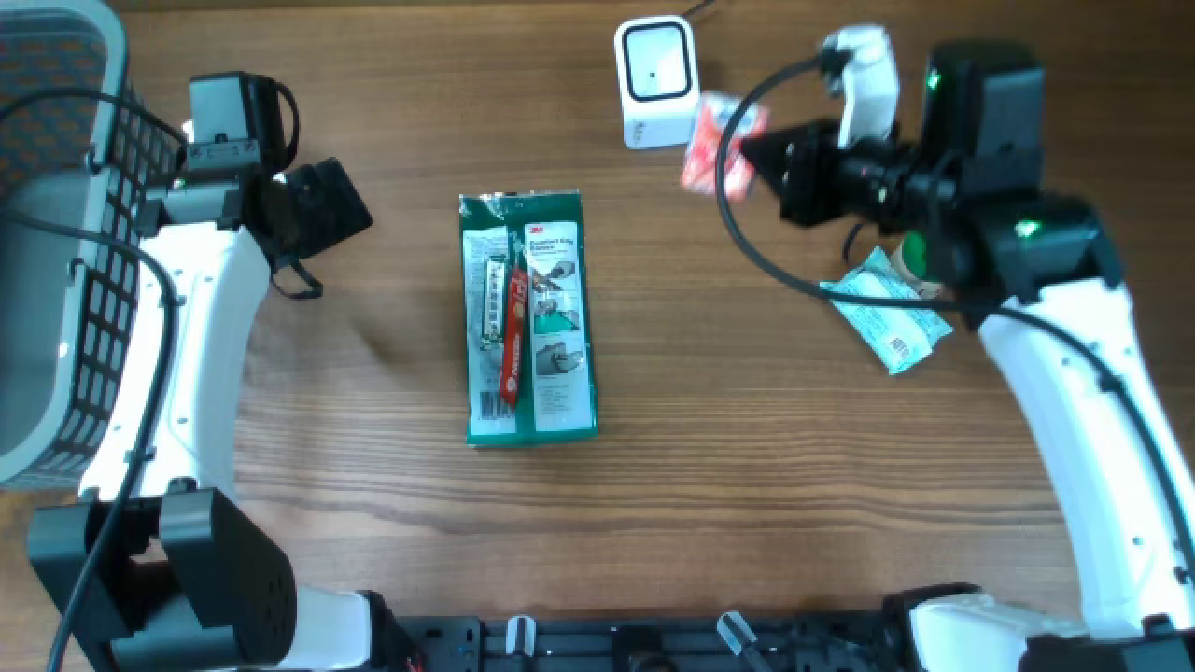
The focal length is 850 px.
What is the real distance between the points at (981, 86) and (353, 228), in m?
0.504
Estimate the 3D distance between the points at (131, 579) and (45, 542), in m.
0.063
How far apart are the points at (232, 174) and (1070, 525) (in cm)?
52.9
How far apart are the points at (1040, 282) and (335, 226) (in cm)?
53.3
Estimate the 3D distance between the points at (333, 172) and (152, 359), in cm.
32.0
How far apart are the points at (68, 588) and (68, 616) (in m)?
0.020
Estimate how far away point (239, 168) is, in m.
0.542
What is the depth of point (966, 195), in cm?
51.3
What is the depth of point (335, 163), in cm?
74.2
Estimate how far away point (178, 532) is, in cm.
40.5
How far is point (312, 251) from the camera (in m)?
0.718
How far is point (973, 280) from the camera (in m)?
0.488
